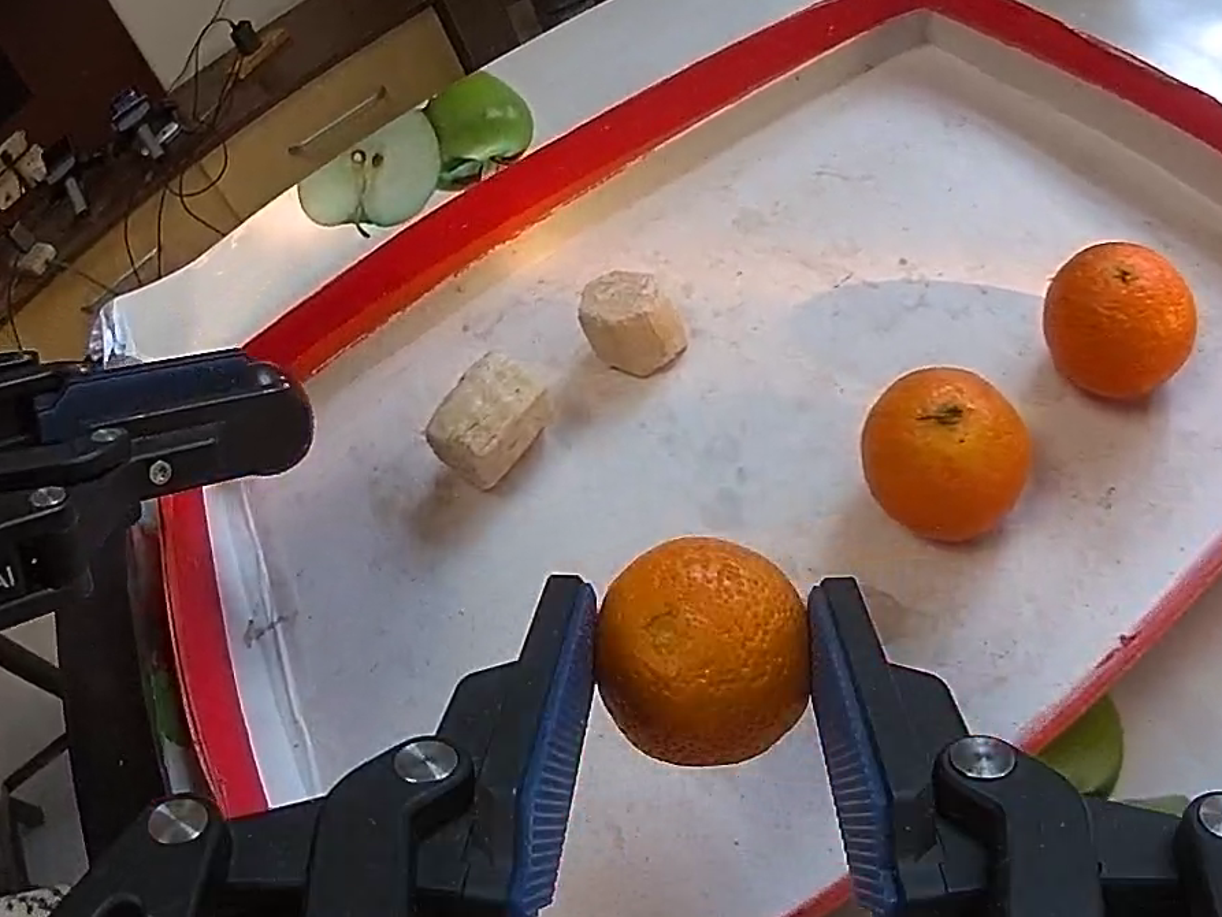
Q: Reading the photo row by row from the bottom, which of the orange near (699, 630) or the pale chunk near (494, 408) would you reach first?
A: The orange
Q: In standard image pixel coordinates, would the check x(the orange near (699, 630)) > x(the pale chunk near (494, 408)) pass?
A: Yes
Q: The arm must reach the orange near (699, 630), starting from the pale chunk near (494, 408); which direction across the image is that, right or left?
A: Right
